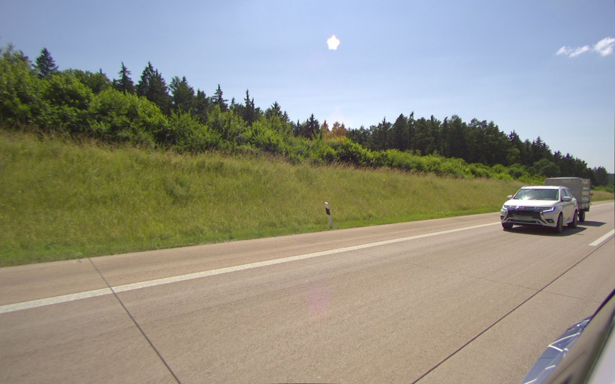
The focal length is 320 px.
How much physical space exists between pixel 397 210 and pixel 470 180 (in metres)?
21.3

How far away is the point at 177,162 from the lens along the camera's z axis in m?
15.3

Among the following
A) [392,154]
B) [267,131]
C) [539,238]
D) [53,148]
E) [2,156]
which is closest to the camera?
[539,238]

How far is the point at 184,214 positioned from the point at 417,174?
24.1 metres

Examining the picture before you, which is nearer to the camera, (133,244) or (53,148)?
(133,244)

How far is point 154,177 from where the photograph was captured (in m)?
13.5

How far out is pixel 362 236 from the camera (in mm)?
9920

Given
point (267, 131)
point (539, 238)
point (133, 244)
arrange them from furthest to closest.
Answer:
point (267, 131) → point (539, 238) → point (133, 244)

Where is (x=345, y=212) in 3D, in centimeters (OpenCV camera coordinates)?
(219, 119, 1645)

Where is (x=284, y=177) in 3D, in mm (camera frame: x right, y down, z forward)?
(-1086, -616, 17917)

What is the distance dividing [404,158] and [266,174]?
66.7 feet

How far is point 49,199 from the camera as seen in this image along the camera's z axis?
10.4 metres

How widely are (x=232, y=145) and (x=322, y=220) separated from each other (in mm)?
9965

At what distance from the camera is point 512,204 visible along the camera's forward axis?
39.3ft

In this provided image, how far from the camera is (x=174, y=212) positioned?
12.0 metres

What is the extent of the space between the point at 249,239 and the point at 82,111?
13.1 m

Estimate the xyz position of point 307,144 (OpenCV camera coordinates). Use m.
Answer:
(0.38, -3.85, 29.32)

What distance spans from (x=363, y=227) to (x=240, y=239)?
5142 mm

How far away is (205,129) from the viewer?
68.1ft

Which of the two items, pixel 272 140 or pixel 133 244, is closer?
pixel 133 244

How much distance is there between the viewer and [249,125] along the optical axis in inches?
982

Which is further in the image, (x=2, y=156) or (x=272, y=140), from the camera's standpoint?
(x=272, y=140)

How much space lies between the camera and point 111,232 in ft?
31.5
